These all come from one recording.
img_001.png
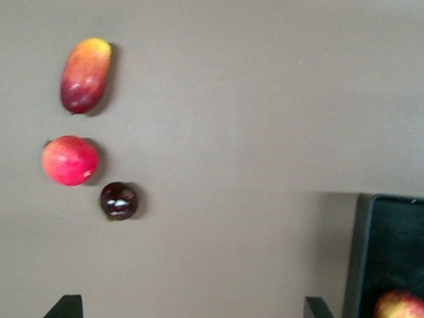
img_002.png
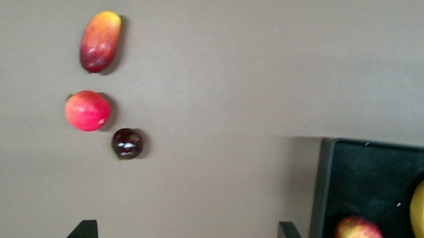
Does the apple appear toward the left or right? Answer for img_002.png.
right

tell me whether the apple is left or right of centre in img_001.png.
right

